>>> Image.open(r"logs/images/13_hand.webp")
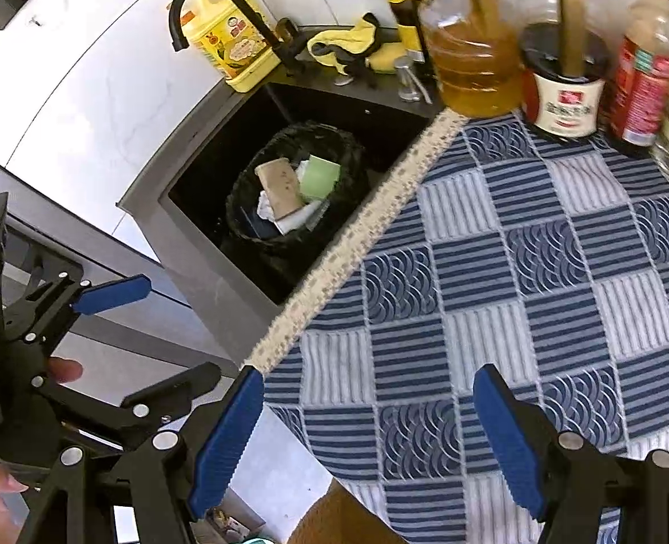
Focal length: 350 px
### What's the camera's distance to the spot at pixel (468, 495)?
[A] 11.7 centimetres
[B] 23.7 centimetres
[B]

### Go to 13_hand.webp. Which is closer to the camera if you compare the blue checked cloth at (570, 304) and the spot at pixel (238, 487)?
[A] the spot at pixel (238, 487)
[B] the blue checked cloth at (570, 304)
[B]

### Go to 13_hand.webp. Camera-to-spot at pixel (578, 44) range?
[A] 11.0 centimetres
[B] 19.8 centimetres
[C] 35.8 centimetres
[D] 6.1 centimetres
[B]

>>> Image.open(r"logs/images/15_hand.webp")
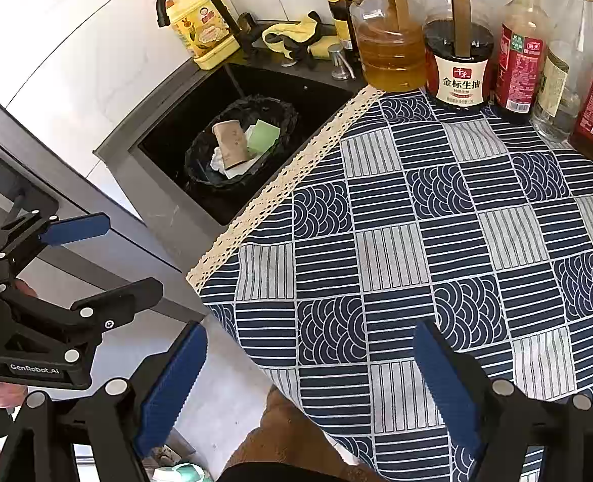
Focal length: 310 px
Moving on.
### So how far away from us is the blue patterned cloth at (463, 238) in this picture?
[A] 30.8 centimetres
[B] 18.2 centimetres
[A]

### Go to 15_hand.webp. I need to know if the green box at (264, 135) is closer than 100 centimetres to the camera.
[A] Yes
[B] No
[A]

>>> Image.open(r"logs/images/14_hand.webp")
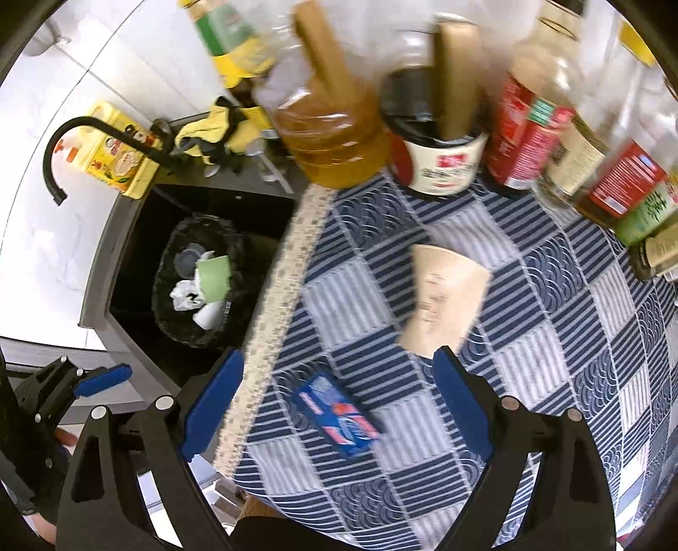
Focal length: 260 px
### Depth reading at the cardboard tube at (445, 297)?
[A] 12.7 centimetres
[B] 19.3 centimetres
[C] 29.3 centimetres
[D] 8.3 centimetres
[B]

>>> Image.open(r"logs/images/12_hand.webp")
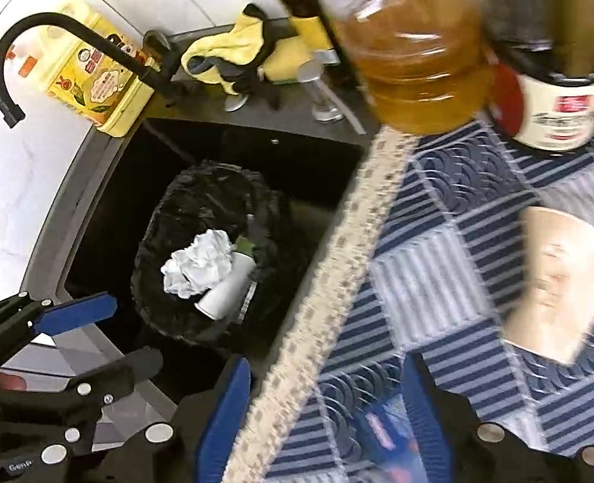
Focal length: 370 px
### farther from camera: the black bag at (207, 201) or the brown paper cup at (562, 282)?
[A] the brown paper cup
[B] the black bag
[B]

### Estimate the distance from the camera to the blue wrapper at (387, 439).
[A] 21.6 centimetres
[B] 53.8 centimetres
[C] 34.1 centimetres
[A]

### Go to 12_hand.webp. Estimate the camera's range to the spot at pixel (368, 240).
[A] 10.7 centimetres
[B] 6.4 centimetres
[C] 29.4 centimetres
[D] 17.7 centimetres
[C]

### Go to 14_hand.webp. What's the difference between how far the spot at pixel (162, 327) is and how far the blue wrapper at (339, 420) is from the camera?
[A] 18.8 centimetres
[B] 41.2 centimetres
[A]

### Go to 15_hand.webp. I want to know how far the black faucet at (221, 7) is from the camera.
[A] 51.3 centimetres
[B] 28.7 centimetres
[A]

